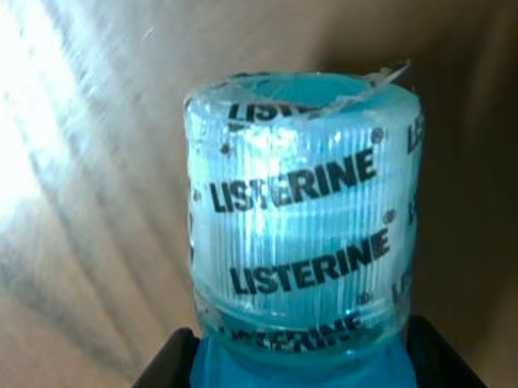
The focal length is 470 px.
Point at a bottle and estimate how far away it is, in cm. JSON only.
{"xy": [304, 138], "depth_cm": 6.2}
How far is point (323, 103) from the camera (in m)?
0.067
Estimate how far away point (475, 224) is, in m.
0.123
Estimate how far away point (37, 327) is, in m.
0.125
